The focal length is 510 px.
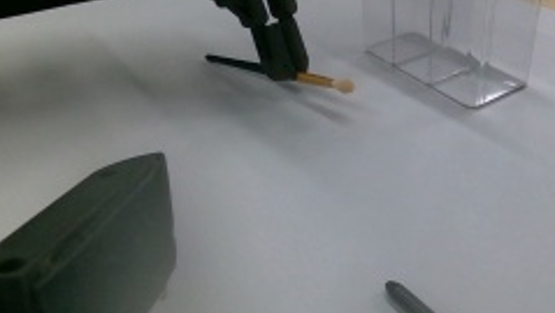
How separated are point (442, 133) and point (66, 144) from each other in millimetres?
241

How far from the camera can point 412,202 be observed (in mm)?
255

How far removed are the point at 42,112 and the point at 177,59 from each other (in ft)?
0.36

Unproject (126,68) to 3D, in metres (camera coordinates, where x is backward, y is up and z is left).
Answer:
(-0.436, 0.073, 0.121)

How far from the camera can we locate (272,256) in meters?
0.24

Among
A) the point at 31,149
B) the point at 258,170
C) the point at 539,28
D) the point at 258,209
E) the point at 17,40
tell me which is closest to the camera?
the point at 258,209

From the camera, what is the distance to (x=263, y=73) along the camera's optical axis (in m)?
0.39

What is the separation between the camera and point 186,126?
0.35 meters

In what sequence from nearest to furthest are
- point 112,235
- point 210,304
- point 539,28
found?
point 112,235, point 210,304, point 539,28

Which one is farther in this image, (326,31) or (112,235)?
(326,31)

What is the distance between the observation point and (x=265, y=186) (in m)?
0.28

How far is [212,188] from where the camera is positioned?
0.29 m

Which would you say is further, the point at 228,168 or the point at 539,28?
the point at 539,28

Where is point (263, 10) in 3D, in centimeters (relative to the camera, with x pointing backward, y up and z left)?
(-33.0, 9.5, 0.8)

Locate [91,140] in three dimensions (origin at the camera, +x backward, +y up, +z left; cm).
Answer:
(-35.2, 1.1, 11.8)

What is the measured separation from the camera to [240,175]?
11.70 inches

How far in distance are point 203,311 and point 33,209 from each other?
130 millimetres

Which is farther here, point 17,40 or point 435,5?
point 17,40

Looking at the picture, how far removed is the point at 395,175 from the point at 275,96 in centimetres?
12.4

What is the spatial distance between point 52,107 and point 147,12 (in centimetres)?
19.0

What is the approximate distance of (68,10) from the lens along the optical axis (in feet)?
1.89

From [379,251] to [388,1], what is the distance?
19.9 centimetres

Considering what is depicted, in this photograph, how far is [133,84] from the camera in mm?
410
